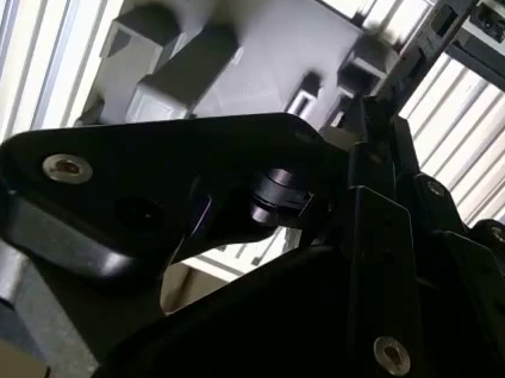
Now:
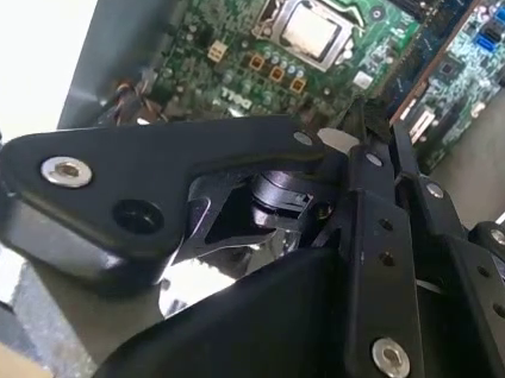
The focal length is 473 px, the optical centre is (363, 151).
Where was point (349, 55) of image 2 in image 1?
out of view
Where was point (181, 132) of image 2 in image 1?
on the gripper
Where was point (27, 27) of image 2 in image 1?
out of view
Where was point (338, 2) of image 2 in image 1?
out of view
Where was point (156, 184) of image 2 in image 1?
on the gripper
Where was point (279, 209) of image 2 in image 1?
on the gripper
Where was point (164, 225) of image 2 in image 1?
on the gripper
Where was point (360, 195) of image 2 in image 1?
on the gripper
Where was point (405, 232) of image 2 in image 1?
on the gripper
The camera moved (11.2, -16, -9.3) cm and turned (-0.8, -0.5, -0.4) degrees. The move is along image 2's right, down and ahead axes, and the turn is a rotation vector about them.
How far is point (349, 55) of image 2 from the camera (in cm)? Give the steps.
Match in image 1: out of view, so can't triangulate
Depth by eye ≈ 37.1 cm
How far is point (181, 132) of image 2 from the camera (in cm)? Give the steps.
Match in image 1: it moves with the camera, so can't triangulate
Depth by eye ≈ 8.9 cm
